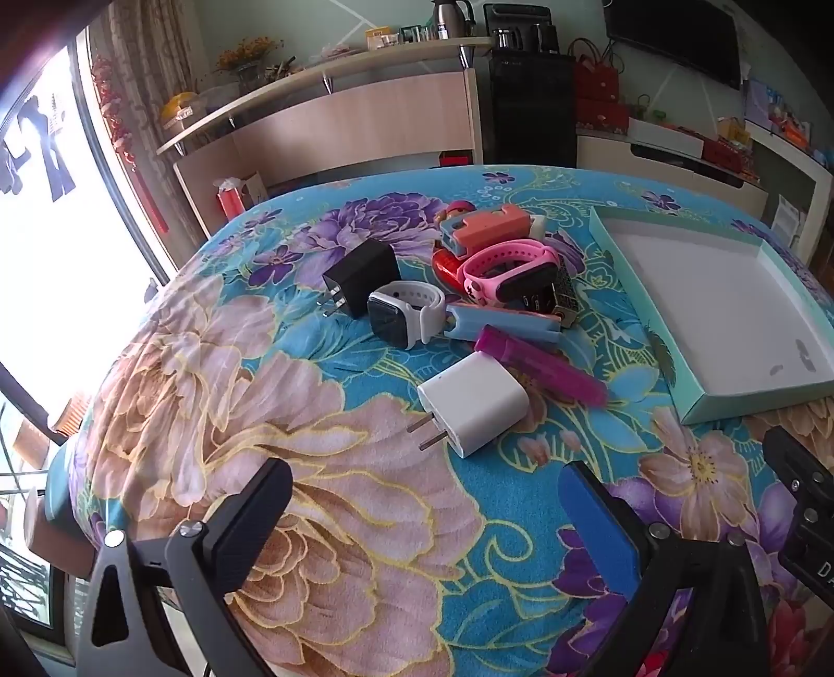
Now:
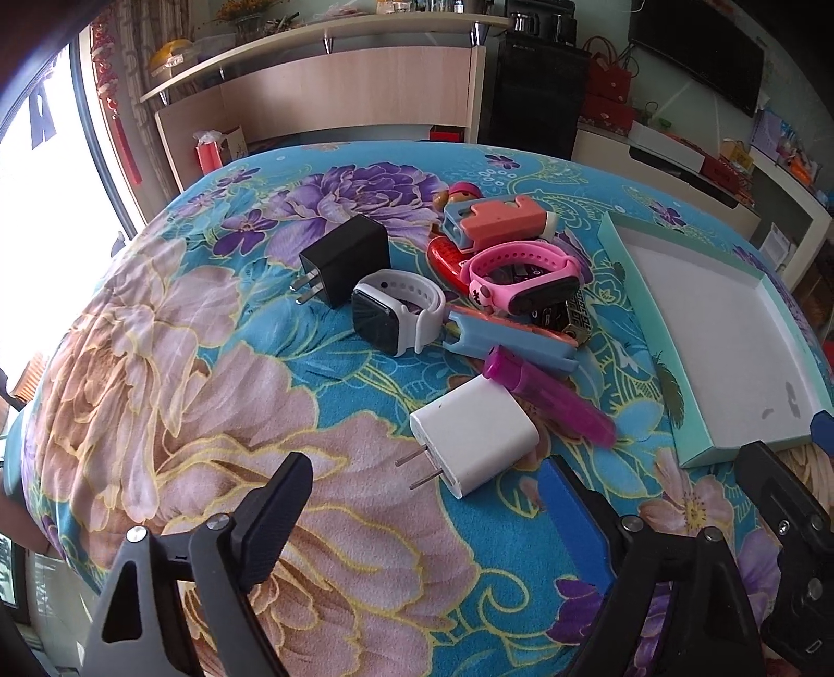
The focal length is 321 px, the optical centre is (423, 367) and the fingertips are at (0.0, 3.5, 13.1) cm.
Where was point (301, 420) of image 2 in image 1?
[330, 406]
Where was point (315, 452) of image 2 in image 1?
[342, 430]
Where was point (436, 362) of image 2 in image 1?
[442, 351]
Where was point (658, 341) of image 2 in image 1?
[645, 313]
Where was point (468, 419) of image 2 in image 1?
[465, 388]
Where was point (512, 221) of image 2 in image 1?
[498, 226]
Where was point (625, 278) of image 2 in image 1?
[614, 263]
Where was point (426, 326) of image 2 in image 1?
[429, 320]
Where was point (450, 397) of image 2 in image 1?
[449, 370]
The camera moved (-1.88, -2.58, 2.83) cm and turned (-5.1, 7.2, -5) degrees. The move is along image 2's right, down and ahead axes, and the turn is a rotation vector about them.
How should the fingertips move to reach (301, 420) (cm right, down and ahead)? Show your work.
In image 1: (330, 406)
Lens distortion: small
With the camera's turn undone = (330, 406) rotated by (5.1, -7.2, 5) degrees = (283, 368)
Disparity in y = 368 - 420 = -52 px
Pixels from centre = 368 - 367 = 1 px
Depth = (focal length × move down - pixels from centre × move ahead) / disparity = (321 × (-2.58) - 1 × 2.83) / (-52) = (-828.18 - 2.83) / (-52) = -831.01 / (-52) = 16.0 cm
Right of the camera ≈ -6.5 cm
Down from the camera ≈ 2.8 cm
Offset = (right, down, depth) - fingertips = (-6.5, 2.8, 16.0) - (0.0, 3.5, 13.1) = (-6.5, -0.7, 2.9) cm
Is that point where the fingertips would close? no
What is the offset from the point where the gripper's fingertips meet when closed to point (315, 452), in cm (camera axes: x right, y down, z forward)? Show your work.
In image 1: (342, 430)
Lens distortion: small
With the camera's turn undone = (342, 430) rotated by (5.1, -7.2, 5) degrees = (295, 393)
Disparity in y = 393 - 452 = -59 px
Pixels from centre = 393 - 367 = 26 px
Depth = (focal length × move down - pixels from centre × move ahead) / disparity = (321 × (-2.58) - 26 × 2.83) / (-59) = (-828.18 - 73.58) / (-59) = -901.76 / (-59) = 15.3 cm
Right of the camera ≈ -5.5 cm
Down from the camera ≈ 4.4 cm
Offset = (right, down, depth) - fingertips = (-5.5, 4.4, 15.3) - (0.0, 3.5, 13.1) = (-5.5, 0.9, 2.2) cm
Is that point where the fingertips would close? no
